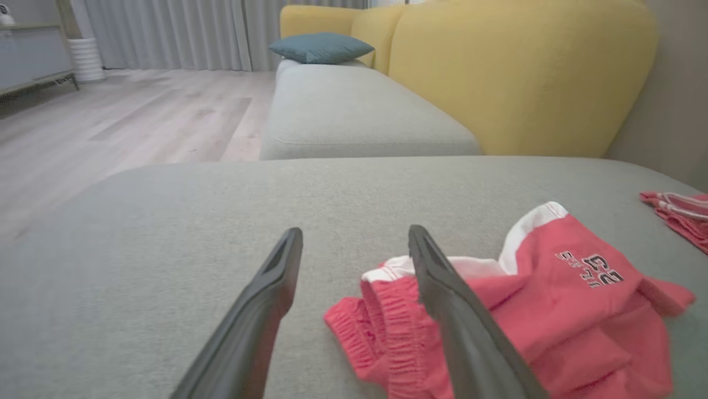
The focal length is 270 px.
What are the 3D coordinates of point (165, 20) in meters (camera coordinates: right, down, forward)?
(-2.086, -2.108, 2.861)

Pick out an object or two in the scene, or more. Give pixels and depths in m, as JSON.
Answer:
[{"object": "yellow backrest", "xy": [526, 71], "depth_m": 0.598}]

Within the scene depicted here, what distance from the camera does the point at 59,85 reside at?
2.26m

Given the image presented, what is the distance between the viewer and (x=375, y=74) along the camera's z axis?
4.285 feet

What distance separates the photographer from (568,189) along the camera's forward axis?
0.38 m

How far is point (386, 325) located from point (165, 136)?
67.63 inches

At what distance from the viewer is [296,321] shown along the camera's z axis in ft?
0.66

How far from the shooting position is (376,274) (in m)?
0.17

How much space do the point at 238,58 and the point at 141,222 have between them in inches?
143.13

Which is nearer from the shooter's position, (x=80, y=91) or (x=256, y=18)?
(x=80, y=91)

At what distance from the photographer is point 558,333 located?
150 mm

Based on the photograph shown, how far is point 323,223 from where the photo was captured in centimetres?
29.1

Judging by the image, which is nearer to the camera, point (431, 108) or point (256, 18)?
point (431, 108)

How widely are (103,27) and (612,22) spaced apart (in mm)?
4313

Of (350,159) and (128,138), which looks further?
(128,138)

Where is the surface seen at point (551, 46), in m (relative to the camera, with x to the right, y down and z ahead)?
(0.414, -0.346, 0.546)

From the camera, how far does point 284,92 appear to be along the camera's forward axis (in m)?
0.93

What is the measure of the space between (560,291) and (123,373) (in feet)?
0.99
